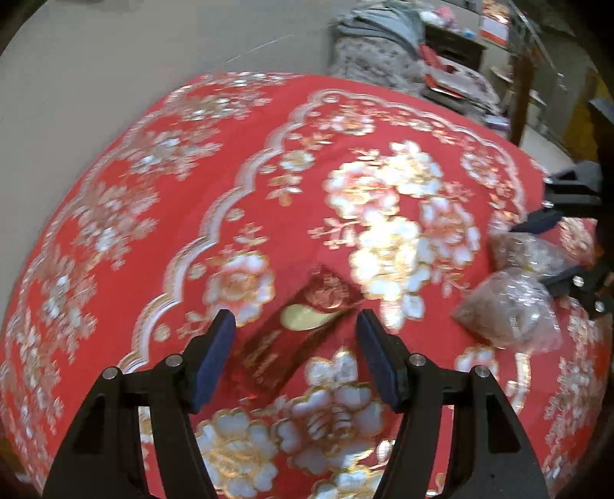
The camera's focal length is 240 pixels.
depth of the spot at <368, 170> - 19 centimeters
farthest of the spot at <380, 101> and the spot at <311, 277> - the spot at <380, 101>
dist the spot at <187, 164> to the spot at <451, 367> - 28 centimeters
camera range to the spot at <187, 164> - 21 centimeters
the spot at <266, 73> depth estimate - 32 centimeters
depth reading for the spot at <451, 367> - 11 centimeters
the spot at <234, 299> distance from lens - 14 centimeters
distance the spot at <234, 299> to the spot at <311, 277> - 5 centimeters
